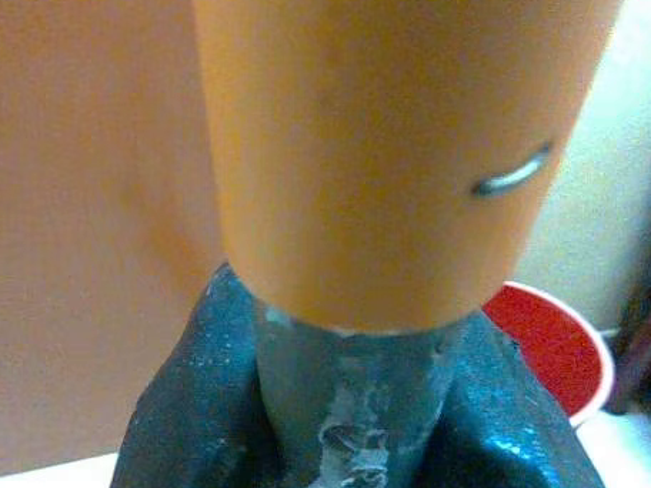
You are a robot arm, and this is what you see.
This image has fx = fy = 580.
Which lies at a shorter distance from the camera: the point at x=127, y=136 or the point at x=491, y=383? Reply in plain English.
the point at x=491, y=383
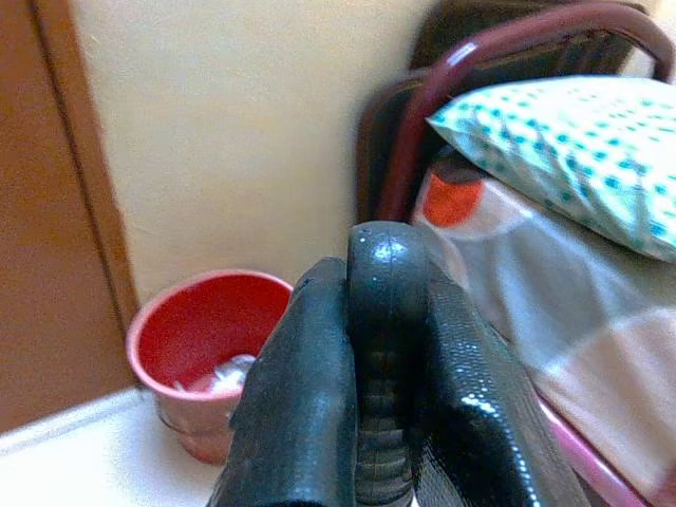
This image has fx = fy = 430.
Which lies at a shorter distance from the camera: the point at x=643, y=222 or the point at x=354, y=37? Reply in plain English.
the point at x=643, y=222
